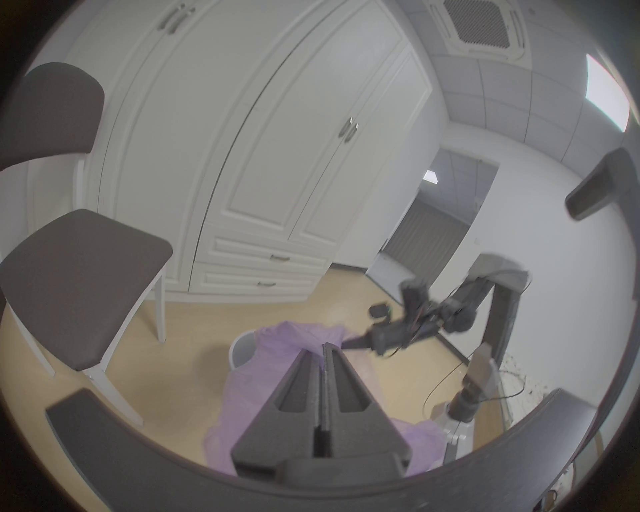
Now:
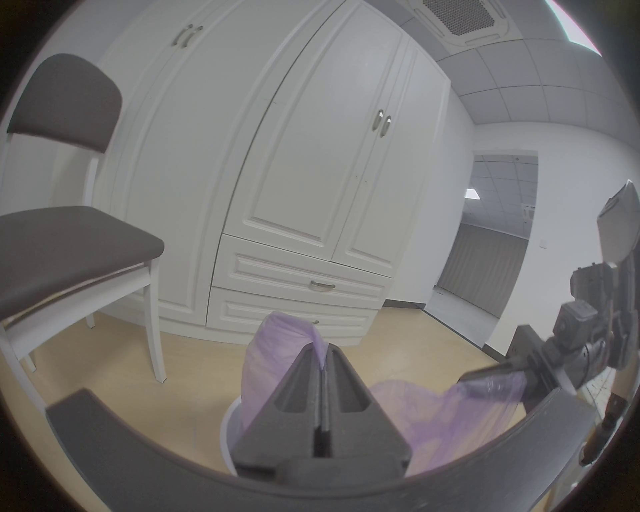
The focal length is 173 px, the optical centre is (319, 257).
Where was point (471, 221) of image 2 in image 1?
[425, 199]
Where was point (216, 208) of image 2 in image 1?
[199, 201]
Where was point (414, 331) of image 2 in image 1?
[353, 291]
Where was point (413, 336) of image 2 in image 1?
[351, 296]
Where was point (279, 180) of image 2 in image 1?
[252, 178]
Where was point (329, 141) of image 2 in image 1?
[298, 146]
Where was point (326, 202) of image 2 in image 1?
[288, 196]
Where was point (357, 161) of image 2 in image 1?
[319, 163]
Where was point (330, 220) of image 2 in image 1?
[290, 210]
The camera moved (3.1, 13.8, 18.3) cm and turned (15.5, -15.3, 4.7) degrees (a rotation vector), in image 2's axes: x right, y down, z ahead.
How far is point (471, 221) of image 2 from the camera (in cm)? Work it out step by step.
Same point in image 1: (425, 199)
Lens distortion: too large to triangulate
Depth ≈ 486.2 cm
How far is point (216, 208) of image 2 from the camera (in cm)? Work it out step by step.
Same point in image 1: (199, 201)
Lens distortion: too large to triangulate
Depth ≈ 45.6 cm
